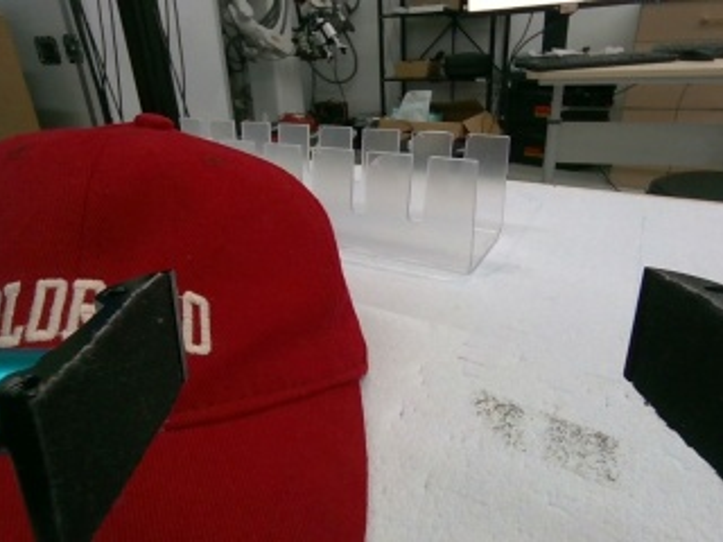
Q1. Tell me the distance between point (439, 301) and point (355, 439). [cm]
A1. 11.5 cm

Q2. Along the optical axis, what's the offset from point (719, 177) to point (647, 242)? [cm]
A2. -91.0 cm

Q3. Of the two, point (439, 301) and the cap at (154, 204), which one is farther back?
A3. Point (439, 301)

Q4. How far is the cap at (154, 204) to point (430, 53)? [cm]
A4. 376.9 cm

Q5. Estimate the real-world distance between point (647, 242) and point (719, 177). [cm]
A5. 117.2 cm

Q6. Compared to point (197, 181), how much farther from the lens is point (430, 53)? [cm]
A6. 337.5 cm

